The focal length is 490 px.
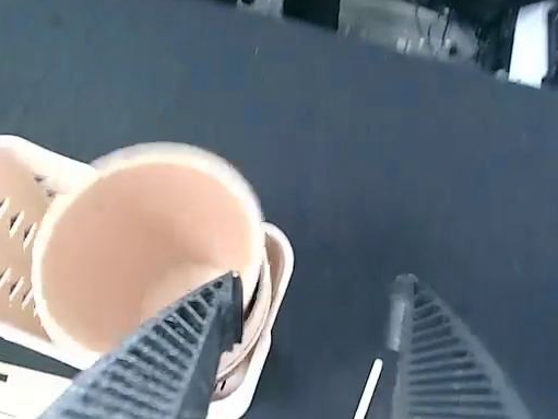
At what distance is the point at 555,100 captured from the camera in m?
0.399

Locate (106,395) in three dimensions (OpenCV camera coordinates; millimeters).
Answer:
(-30, 33, 87)

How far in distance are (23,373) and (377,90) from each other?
32.7 cm

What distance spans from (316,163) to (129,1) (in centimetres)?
21.5

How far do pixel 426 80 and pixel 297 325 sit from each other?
0.725 ft

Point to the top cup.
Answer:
(149,249)

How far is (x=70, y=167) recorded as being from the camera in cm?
24.4

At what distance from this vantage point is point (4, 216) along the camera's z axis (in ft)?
0.802

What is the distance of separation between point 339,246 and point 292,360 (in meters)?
0.086

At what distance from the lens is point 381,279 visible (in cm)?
35.6

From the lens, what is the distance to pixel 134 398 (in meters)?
0.087

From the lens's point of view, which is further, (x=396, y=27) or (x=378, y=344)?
(x=396, y=27)

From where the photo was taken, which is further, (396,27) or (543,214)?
(396,27)

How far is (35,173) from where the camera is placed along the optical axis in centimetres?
25.1

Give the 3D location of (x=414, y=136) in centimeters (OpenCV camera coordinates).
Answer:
(10.6, -5.7, 38.9)

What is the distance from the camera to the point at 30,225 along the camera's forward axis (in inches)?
10.35

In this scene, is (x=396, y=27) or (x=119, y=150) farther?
(x=396, y=27)

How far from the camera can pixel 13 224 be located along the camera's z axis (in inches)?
9.98
